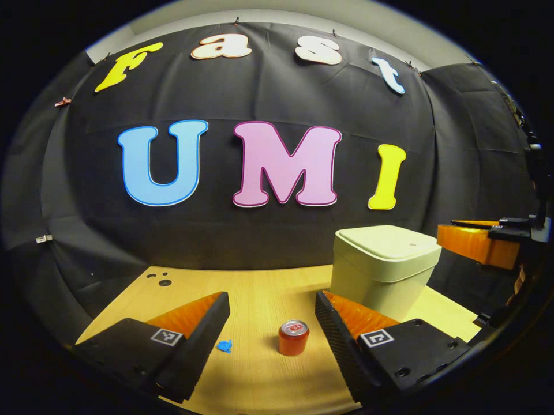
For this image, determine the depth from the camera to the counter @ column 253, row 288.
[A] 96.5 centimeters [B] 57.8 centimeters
B
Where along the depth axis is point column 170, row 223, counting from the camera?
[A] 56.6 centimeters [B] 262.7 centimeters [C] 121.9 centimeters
A
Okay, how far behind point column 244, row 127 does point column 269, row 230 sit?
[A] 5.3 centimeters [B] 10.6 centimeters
B
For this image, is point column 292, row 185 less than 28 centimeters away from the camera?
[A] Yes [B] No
B
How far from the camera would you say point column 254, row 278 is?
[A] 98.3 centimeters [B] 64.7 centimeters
B
